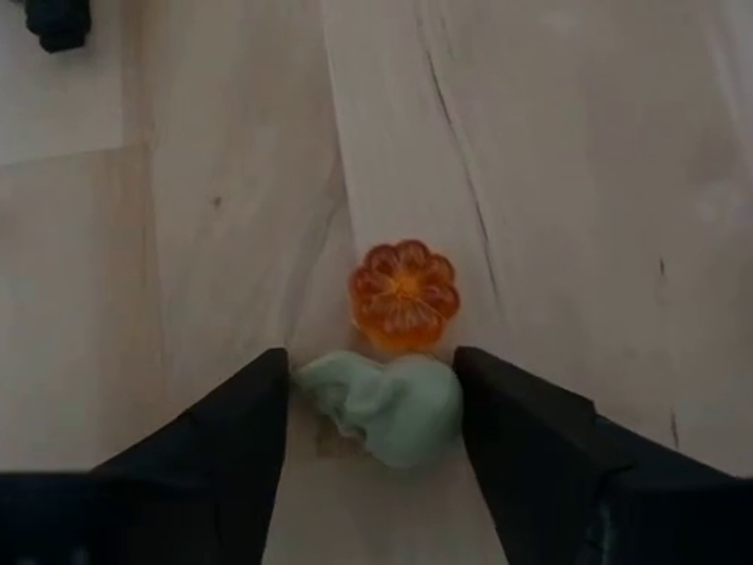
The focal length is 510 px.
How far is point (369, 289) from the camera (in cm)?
10.7
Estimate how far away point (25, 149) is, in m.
0.126
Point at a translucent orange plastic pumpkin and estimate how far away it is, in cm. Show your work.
Pixel: (405, 297)
Edge pixels: (404, 240), (404, 349)
Size in pixels = 349 - 240 = 109 px
Real size ≈ 2.3 cm
Depth = focal length * real size / size in pixels = 510 * 2.3 / 109 = 10.8 cm
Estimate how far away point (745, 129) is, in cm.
11.7
